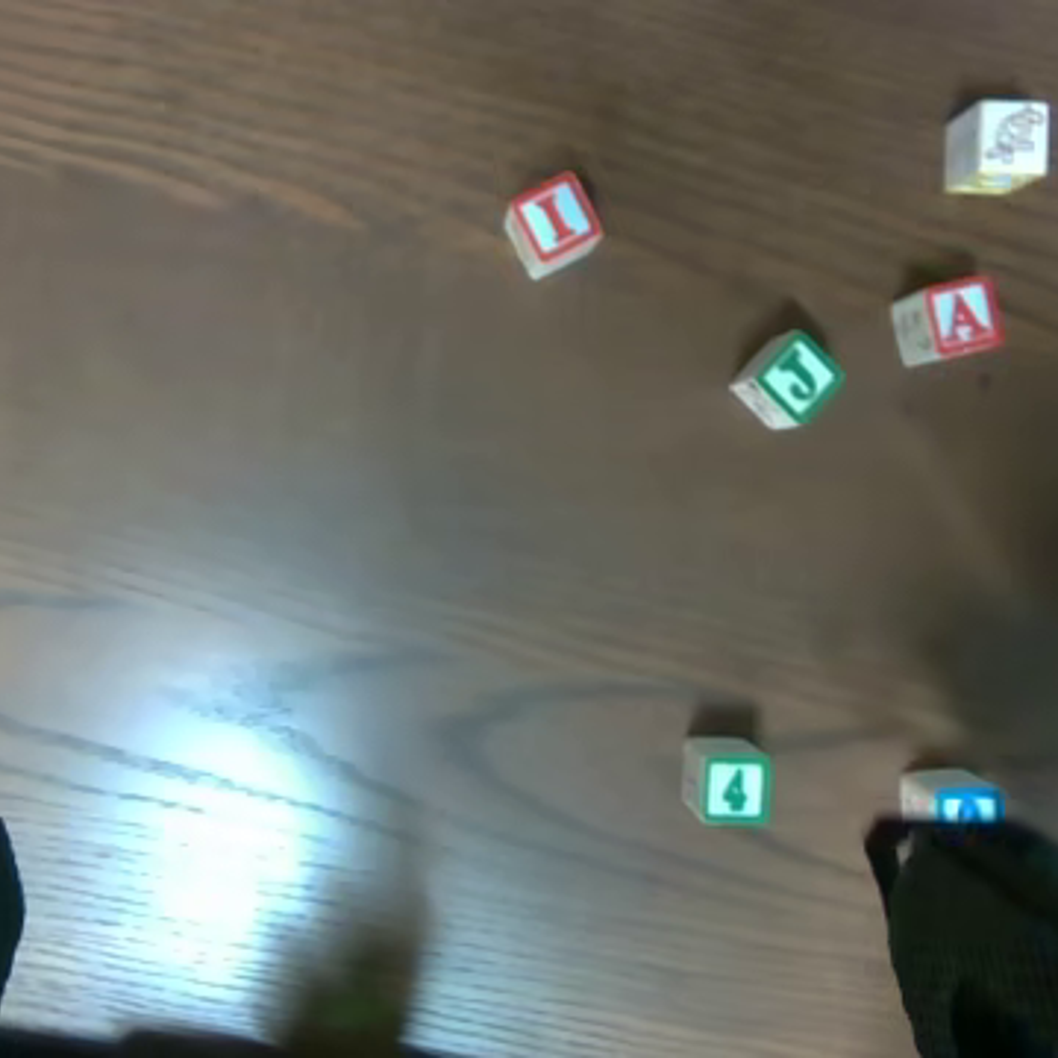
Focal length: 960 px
width check, the green cube near column 789, row 374 vs 0.08m: is it wider
True or false? False.
How far apart, point to point, are the blue-faced cube near column 947, row 794 and the green cube near column 789, row 374? Roughly is fine. Approx. 0.19m.
